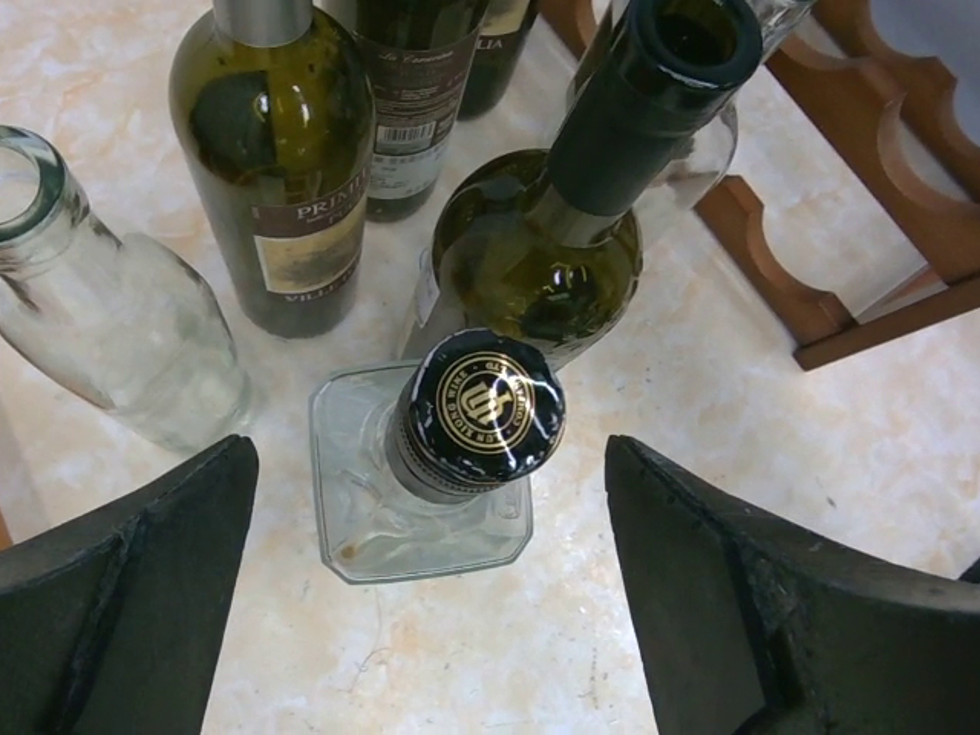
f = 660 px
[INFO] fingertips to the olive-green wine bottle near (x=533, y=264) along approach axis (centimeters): 7.5
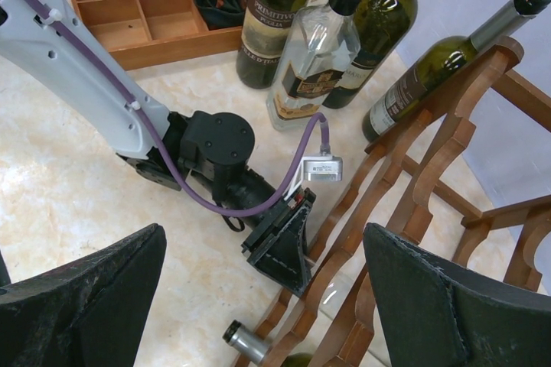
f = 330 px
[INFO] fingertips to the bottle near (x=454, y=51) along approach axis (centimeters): 28.1
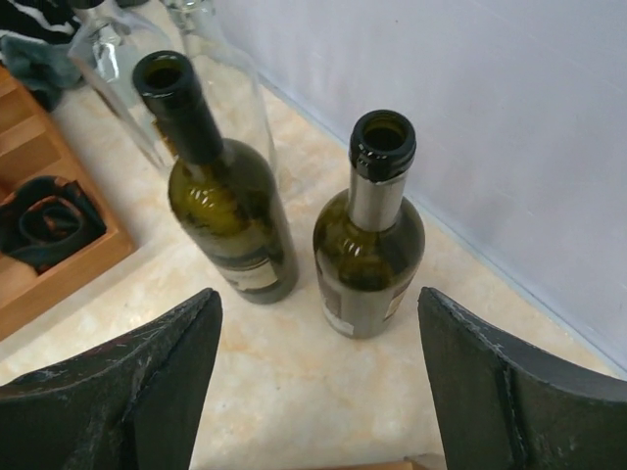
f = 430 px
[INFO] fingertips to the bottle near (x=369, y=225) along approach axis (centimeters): 7.4
